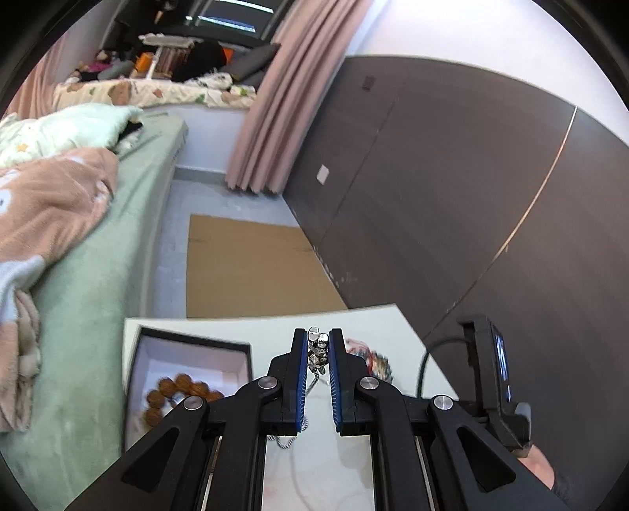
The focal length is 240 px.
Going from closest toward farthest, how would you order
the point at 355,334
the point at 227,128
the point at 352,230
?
the point at 355,334
the point at 352,230
the point at 227,128

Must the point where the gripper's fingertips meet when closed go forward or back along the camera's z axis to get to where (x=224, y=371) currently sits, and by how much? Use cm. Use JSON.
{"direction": "forward", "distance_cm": 9.5}

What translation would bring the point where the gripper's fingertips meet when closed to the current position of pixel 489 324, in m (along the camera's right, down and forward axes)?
(0.144, 0.007, 0.030)

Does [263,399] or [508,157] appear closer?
[263,399]

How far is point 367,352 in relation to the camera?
31.9 centimetres

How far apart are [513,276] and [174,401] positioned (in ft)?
2.536

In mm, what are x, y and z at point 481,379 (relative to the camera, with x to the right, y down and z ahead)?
(132, 84, 147)

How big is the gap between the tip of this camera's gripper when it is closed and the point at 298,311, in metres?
0.858

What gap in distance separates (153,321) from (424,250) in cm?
80.6

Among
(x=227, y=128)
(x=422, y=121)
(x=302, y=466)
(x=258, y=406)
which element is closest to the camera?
(x=258, y=406)

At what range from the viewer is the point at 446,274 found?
27.99 inches

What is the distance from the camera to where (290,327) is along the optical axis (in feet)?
1.048

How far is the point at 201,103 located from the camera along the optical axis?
109.7cm

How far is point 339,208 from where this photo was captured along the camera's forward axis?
119.2cm

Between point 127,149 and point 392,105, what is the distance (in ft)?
3.545

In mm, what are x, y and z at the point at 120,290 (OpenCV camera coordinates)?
(-262, 22, 245)

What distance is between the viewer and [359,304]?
1.055 metres

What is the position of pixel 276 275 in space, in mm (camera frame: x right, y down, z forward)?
(-182, 9, 1092)

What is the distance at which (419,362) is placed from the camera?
0.359m

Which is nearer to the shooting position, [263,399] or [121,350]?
[263,399]

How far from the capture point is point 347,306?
1.116 meters

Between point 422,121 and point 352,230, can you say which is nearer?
point 422,121

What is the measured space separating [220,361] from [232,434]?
0.178 metres

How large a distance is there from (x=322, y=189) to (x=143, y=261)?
1109 mm

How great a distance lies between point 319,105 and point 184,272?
4.445 ft

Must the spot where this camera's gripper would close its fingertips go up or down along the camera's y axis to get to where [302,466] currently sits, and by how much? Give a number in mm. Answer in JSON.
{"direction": "down", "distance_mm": 155}

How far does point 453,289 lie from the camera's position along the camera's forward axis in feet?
2.248
